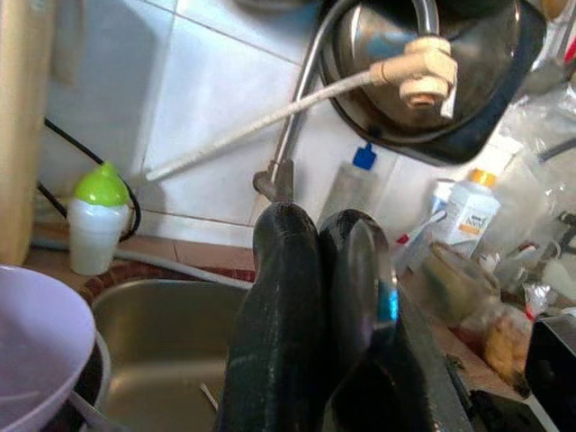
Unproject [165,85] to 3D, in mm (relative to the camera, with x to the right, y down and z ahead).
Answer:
(-145, -150, 418)

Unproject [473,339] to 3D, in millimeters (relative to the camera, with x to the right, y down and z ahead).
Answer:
(260, 179, 511)

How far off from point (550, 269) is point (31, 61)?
0.94 meters

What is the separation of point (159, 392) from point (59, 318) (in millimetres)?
238

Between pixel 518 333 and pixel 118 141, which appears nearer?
pixel 118 141

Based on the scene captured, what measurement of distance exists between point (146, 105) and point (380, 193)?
388 millimetres

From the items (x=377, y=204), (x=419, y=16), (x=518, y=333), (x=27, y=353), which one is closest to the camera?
(x=27, y=353)

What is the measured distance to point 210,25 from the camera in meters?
0.41

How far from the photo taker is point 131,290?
0.39 meters

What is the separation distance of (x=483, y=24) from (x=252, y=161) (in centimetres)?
34.7

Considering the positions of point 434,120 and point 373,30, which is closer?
point 373,30

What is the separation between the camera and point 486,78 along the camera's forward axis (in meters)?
0.48

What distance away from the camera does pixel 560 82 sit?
606 millimetres

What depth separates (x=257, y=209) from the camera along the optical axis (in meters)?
0.53

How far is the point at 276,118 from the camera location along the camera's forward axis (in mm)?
415

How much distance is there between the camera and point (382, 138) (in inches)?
20.68

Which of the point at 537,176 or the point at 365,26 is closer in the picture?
the point at 365,26

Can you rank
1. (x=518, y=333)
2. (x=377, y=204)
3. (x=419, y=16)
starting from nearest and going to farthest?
(x=419, y=16) < (x=518, y=333) < (x=377, y=204)

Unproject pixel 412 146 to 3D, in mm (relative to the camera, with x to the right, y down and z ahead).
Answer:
(189, -105, 561)

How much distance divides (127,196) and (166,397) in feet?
0.82

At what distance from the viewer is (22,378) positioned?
223mm

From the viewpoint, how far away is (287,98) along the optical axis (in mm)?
483

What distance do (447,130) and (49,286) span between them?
50.0 centimetres
